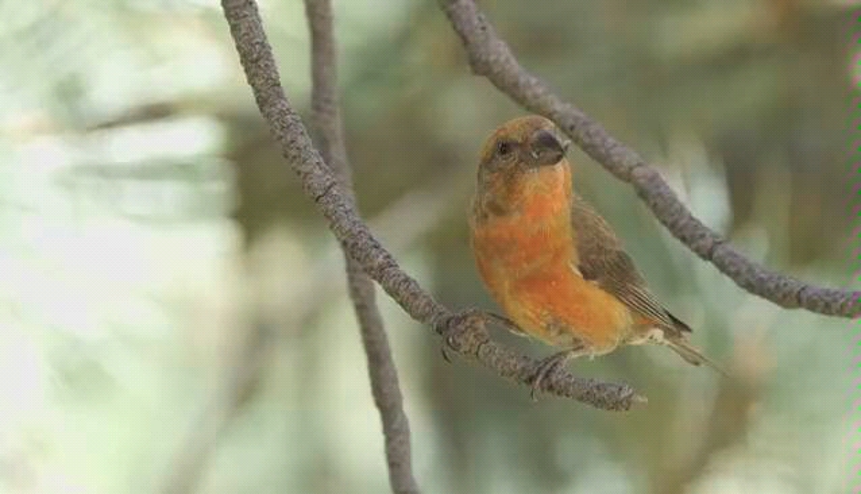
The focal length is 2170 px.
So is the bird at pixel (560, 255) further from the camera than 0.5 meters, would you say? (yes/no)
Yes.
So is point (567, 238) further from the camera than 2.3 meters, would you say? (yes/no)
No.
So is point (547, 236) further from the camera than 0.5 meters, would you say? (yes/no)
Yes.
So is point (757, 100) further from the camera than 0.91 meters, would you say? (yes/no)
Yes.
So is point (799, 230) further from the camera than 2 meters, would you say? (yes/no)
No.
